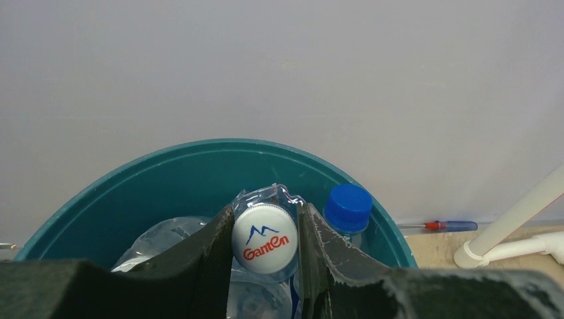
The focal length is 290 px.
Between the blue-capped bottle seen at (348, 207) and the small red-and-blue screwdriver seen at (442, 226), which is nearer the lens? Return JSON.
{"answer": "blue-capped bottle"}
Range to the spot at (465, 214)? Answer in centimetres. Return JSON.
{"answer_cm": 54.7}
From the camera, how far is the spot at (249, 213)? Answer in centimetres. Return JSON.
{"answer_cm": 12.5}
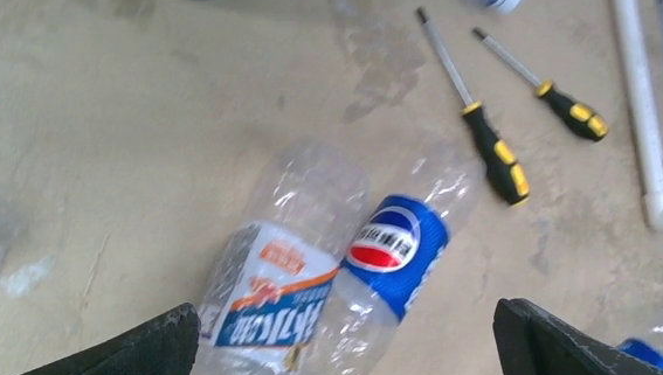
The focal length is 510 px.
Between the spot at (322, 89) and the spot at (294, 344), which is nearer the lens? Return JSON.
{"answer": "spot at (294, 344)"}
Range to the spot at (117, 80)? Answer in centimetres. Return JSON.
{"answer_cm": 32.1}
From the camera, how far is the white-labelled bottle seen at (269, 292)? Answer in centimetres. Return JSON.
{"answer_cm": 27.3}
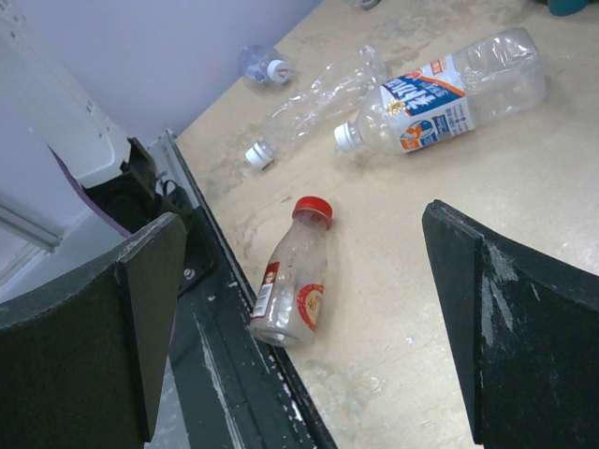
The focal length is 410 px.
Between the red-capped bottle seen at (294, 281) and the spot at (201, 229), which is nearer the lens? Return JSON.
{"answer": "red-capped bottle seen at (294, 281)"}
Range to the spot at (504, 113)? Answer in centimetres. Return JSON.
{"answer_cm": 40.6}
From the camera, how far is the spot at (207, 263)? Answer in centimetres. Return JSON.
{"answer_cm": 53.1}
